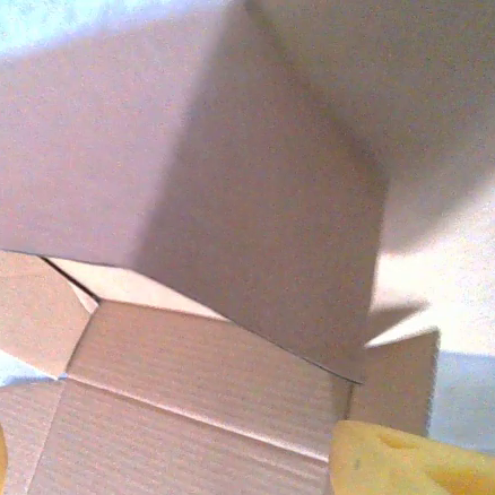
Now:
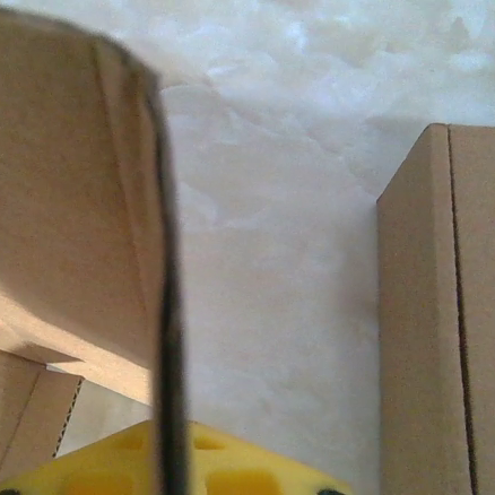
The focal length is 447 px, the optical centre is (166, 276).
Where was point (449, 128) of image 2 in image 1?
out of view
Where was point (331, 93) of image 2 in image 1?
out of view
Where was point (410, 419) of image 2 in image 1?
out of view
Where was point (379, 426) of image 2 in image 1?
out of view
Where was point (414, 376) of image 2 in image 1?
out of view
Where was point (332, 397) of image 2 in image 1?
out of view
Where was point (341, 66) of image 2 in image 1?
out of view
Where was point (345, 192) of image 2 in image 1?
out of view
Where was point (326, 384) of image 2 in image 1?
out of view
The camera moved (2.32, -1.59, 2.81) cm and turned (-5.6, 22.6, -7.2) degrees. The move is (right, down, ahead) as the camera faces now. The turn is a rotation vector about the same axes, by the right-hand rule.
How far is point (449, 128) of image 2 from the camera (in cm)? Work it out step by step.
In image 1: out of view, so can't triangulate
Estimated depth: about 13.4 cm
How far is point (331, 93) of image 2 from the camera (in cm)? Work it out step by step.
In image 1: out of view, so can't triangulate
Estimated depth: about 20.4 cm
